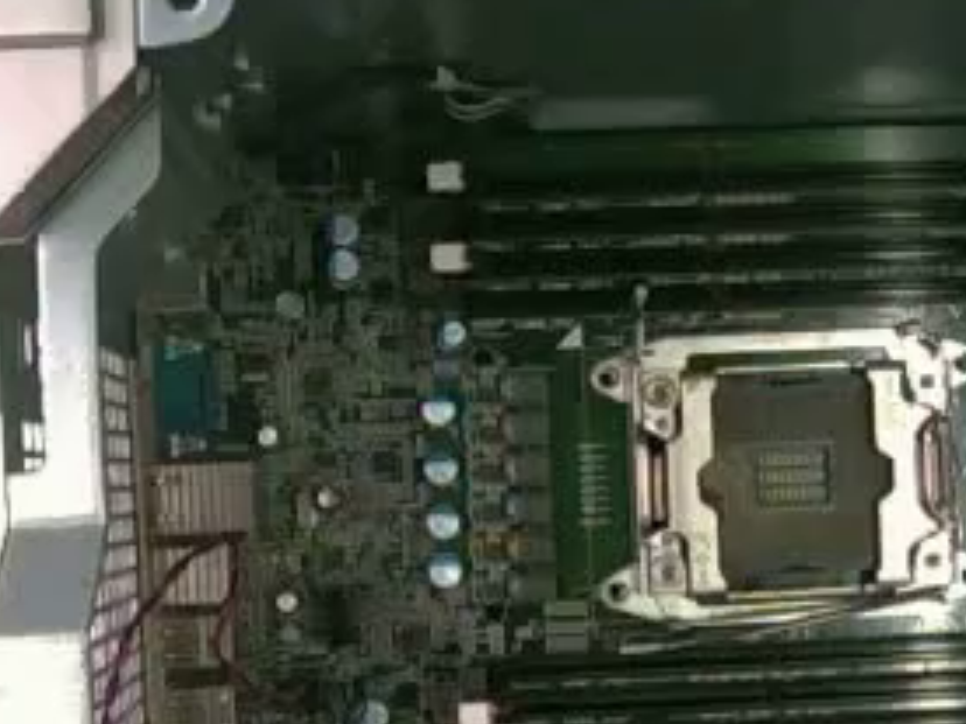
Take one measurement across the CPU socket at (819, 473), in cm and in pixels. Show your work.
Actual span ≈ 8.4 cm
Opposite edges: (634, 479), (953, 469)
Apparent span = √((953 − 634)² + (479 − 469)²) = 319 px
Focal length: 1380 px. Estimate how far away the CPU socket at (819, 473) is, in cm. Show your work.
Distance from the camera = focal length × actual span / apparent span = 1380 × 8.4 / 319 = 36.3 cm
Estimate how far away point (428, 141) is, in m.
0.35
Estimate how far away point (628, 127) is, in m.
0.35
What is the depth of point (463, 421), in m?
0.36
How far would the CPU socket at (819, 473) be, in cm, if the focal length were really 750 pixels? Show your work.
Distance from the camera = focal length × actual span / apparent span = 750 × 8.4 / 319 = 19.7 cm
